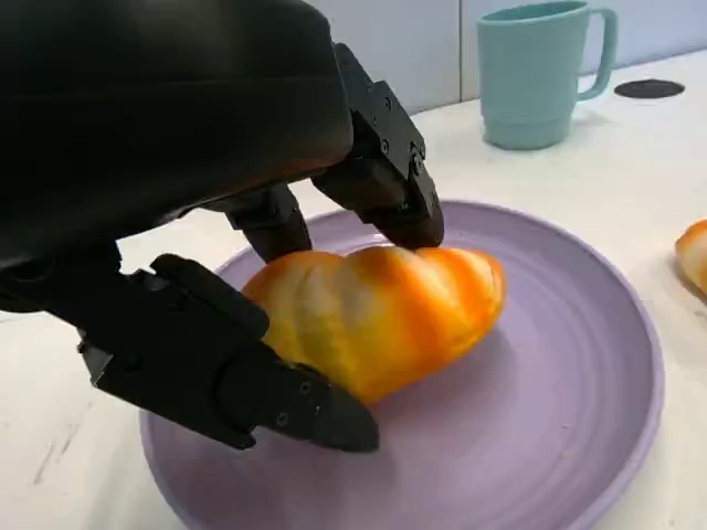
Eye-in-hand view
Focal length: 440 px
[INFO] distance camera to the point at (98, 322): 79 millimetres.
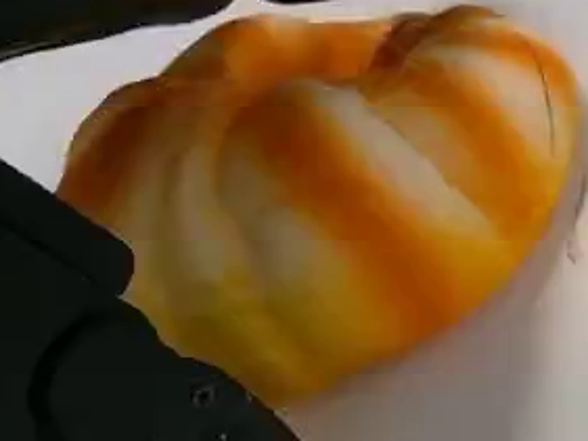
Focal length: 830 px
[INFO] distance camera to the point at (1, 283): 91 millimetres.
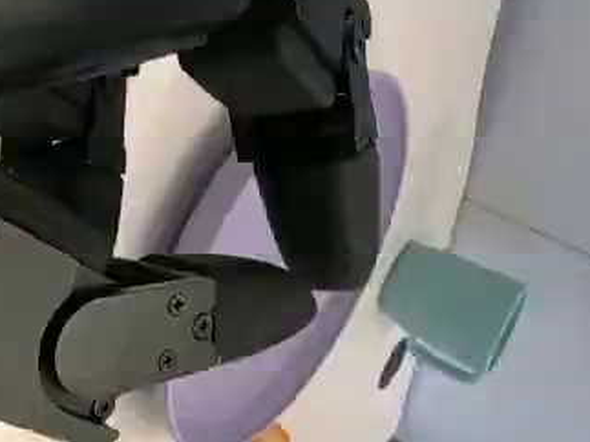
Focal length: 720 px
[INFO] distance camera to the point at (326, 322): 431 millimetres.
